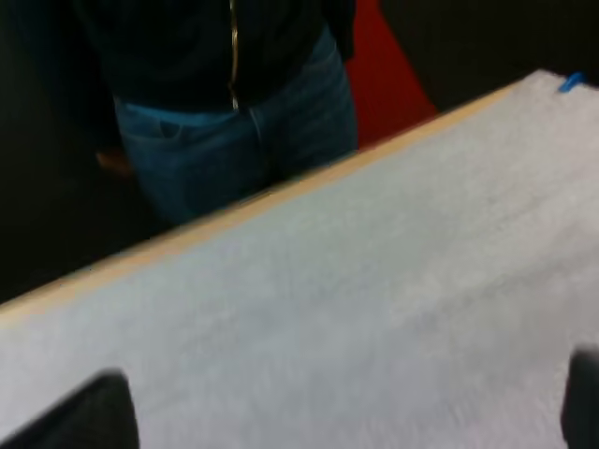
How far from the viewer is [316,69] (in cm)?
76.0

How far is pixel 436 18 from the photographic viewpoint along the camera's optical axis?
134.2 centimetres

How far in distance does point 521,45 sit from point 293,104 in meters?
0.947

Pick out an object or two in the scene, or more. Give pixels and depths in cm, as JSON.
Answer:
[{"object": "person", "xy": [235, 151], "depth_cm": 75.7}]

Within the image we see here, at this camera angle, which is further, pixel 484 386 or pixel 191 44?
pixel 191 44

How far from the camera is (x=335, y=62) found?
0.793 metres

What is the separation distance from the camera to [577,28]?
58.37 inches

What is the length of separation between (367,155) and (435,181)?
0.427 ft

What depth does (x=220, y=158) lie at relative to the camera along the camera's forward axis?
755mm

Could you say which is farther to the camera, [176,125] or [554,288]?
[176,125]

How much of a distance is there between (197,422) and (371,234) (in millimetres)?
302

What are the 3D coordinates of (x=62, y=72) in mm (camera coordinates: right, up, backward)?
(-317, 207, -733)

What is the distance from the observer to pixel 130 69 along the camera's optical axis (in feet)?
2.221

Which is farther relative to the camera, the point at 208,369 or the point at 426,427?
the point at 208,369

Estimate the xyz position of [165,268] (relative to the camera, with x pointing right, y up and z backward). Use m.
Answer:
(-0.191, -0.045, -0.749)

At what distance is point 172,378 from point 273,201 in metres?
0.311

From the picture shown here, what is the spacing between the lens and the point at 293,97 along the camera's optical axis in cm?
75.4

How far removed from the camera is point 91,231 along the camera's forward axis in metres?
0.976
